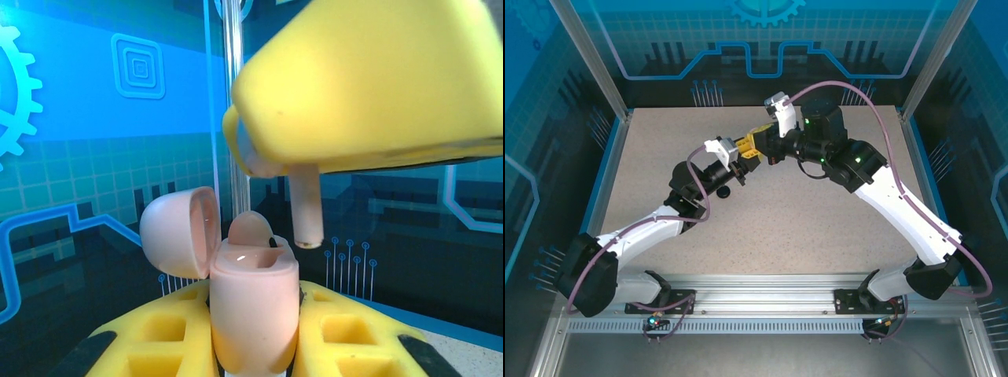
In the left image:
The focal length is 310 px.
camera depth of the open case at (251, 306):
6.3cm
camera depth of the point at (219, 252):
7.4cm
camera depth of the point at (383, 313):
67.2cm
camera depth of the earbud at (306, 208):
5.8cm
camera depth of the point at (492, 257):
57.3cm
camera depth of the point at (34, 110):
46.5cm
